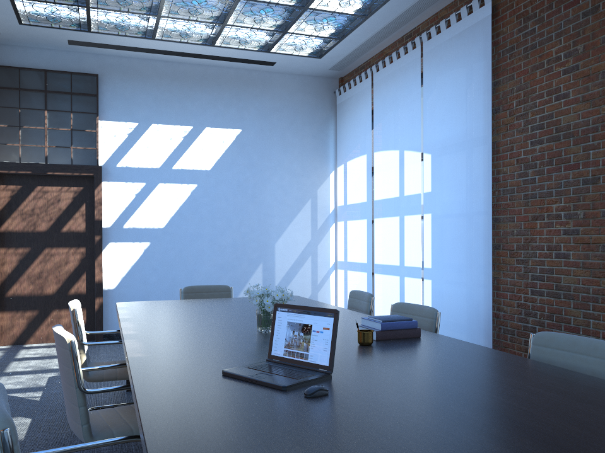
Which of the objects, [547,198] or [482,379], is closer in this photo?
[482,379]

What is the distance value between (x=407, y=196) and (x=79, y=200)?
448 cm

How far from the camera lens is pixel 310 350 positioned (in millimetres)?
2384

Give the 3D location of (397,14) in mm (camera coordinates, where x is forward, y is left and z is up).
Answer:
(6560, -1103, 2452)

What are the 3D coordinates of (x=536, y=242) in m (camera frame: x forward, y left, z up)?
(4.91, -2.06, -0.14)

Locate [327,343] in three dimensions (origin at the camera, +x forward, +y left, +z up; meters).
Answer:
(2.33, -0.11, -0.49)

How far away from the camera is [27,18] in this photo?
6656 mm

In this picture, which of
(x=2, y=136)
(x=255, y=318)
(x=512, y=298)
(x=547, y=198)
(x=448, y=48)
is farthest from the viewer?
(x=2, y=136)

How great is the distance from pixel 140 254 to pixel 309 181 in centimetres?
281

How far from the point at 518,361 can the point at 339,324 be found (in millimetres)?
1408

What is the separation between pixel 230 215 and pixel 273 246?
82 cm

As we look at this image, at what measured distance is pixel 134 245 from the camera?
7947 millimetres

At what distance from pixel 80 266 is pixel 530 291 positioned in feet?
19.1

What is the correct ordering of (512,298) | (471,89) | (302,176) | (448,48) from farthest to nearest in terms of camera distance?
(302,176), (448,48), (471,89), (512,298)

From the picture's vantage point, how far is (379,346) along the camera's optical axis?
2.97 meters

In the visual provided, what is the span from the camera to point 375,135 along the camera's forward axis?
7677 mm

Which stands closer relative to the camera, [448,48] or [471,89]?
[471,89]

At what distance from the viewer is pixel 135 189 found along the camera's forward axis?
26.2 feet

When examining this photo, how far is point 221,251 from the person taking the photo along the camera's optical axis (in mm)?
8364

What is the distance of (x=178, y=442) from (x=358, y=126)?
277 inches

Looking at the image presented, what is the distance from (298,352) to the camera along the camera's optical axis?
7.97 ft

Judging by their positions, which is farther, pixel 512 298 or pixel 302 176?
pixel 302 176

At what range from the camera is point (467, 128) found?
226 inches
